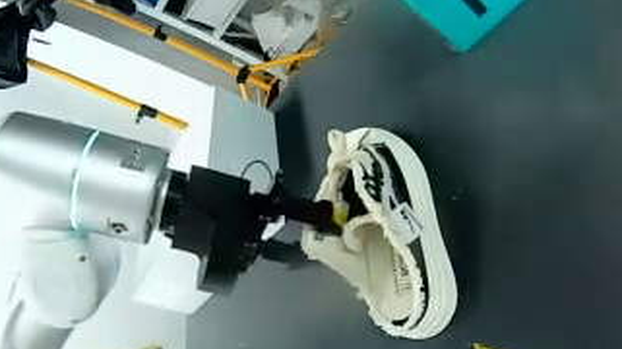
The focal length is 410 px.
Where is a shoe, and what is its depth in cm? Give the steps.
Location: (390, 254)
Opposite edges: (307, 254), (434, 219)
Size in the image = √((434 − 307)² + (254 − 219)²) = 132 px
Actual size ≈ 12.7 cm
Distance = focal length × actual size / size in the image = 410 × 12.7 / 132 = 39.4 cm
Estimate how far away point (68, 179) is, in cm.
31.1
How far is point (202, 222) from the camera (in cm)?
35.4
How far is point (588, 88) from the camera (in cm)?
30.0
